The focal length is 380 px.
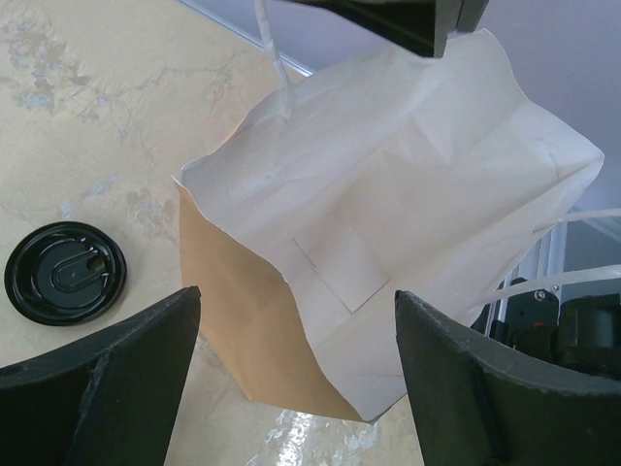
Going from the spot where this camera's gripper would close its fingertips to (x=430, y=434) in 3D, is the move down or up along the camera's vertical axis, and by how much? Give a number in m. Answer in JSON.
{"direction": "down", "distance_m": 0.030}

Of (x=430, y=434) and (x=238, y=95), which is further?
(x=238, y=95)

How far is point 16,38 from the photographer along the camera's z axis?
1.390ft

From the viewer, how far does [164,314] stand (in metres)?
0.112

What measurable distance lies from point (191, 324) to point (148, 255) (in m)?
0.273

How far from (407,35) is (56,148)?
39.5 centimetres

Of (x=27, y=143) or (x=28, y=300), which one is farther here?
(x=27, y=143)

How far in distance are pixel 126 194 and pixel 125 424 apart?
356 mm

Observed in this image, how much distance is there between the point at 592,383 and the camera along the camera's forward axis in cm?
6.3

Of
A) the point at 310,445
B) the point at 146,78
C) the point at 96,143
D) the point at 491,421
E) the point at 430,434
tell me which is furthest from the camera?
the point at 146,78

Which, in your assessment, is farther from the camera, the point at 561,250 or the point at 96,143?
the point at 561,250

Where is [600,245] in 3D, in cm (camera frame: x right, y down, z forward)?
(43.9, 1.4, 57.9)

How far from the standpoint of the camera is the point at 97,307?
327 millimetres

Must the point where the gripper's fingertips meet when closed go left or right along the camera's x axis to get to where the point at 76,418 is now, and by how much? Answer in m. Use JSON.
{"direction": "left", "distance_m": 0.037}

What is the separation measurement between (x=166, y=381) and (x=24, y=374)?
1.95 inches

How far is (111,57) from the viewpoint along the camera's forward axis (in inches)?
17.74

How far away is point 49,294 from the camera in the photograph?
328 millimetres

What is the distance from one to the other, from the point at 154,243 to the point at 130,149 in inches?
4.52

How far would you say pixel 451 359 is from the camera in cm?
8.9

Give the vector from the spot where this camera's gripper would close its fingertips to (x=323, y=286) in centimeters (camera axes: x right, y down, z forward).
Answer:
(1.6, 3.2, 27.0)

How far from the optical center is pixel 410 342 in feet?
0.405

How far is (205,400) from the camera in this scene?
34.9 centimetres

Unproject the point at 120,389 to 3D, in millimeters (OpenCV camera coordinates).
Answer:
(-45, 35, 86)

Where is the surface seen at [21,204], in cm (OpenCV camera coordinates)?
(-28.7, -3.1, 36.3)

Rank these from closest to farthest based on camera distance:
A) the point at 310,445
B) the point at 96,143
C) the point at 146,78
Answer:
the point at 310,445 → the point at 96,143 → the point at 146,78

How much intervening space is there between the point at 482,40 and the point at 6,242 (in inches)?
17.28

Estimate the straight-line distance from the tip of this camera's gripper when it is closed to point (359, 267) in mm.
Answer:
290
